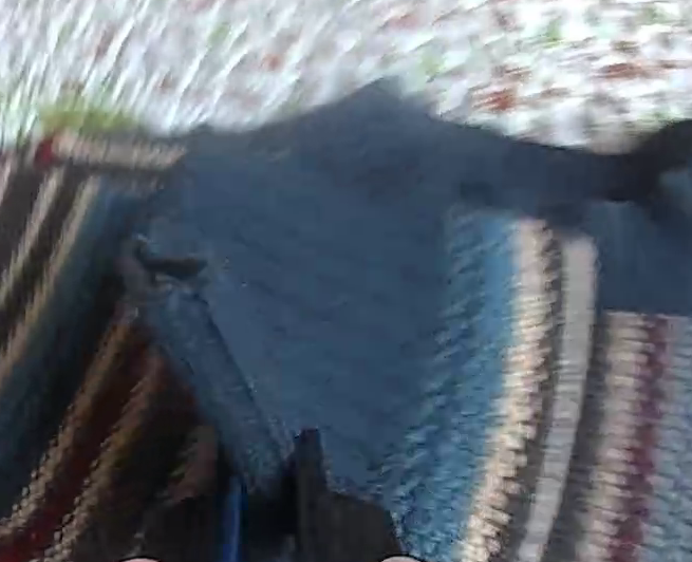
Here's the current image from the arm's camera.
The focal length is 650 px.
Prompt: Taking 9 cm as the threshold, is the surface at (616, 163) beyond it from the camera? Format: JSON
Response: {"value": true}

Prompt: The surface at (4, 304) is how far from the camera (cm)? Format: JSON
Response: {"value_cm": 22.0}

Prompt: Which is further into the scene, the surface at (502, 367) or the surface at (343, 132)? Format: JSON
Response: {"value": "surface at (343, 132)"}

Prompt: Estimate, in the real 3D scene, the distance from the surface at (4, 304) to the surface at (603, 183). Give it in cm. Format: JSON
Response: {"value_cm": 22.1}

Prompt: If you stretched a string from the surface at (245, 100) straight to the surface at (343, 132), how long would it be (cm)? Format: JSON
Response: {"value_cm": 5.9}

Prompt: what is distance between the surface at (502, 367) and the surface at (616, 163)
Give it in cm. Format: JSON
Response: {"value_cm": 8.9}

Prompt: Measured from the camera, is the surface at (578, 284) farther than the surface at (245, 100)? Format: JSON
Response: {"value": false}

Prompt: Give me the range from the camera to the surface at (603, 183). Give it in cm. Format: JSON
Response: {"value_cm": 20.8}

